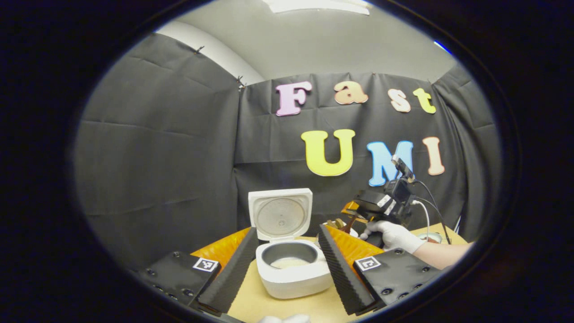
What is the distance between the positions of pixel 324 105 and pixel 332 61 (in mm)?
1901

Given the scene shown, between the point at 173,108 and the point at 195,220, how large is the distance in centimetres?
77.3

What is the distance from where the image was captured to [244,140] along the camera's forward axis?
1114 millimetres

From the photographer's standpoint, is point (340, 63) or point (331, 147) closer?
point (331, 147)

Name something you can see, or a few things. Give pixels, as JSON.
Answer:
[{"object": "white rice cooker", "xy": [293, 278]}]

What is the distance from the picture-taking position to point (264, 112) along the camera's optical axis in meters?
1.126

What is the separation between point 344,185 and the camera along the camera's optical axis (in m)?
0.912

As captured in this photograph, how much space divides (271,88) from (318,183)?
1020 millimetres

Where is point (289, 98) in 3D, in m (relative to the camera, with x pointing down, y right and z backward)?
(-0.624, 0.017, -1.091)

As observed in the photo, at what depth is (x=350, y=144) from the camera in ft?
2.992

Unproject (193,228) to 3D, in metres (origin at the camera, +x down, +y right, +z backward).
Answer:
(0.447, -0.565, -0.650)

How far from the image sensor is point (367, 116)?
2.917ft

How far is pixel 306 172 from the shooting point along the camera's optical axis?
0.985 metres

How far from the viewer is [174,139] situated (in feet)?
2.016

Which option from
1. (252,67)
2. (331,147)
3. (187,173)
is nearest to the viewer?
(187,173)

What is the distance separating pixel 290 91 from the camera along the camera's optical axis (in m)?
1.090

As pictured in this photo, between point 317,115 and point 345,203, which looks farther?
point 317,115

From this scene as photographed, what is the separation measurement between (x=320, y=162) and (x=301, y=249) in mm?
638
